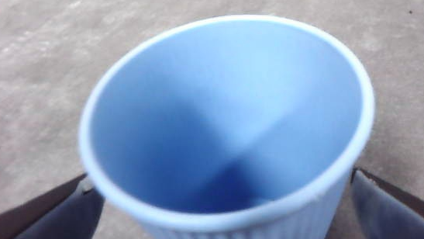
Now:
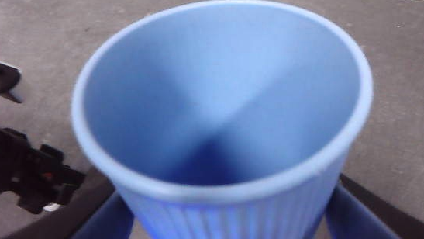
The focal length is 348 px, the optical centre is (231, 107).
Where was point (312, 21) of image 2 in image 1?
moved
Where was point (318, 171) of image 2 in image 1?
on the gripper
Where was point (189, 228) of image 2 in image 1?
moved
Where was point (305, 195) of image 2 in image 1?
on the gripper
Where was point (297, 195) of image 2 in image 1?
on the gripper
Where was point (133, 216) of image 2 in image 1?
on the gripper
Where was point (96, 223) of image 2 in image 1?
on the gripper
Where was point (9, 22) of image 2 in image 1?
out of view
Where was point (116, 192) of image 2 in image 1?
on the gripper
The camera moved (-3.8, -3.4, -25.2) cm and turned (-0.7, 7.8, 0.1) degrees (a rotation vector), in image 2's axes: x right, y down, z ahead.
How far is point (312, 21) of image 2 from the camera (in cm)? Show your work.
Same point in image 1: it moved, so can't triangulate
Depth by eye ≈ 10.1 cm
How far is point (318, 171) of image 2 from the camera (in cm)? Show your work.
Same point in image 1: it moves with the camera, so can't triangulate
Depth by eye ≈ 6.6 cm
